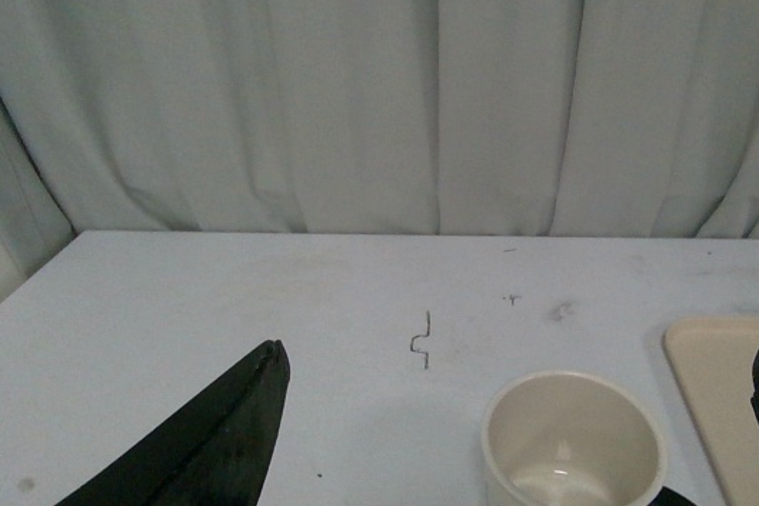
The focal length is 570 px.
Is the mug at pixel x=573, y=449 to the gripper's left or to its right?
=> Going by the photo, right.
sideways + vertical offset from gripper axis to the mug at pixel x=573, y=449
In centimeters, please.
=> Move the gripper 6.5cm to the right and 23.3cm down.
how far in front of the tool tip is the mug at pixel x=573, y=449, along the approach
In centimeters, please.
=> 16.3cm ahead.
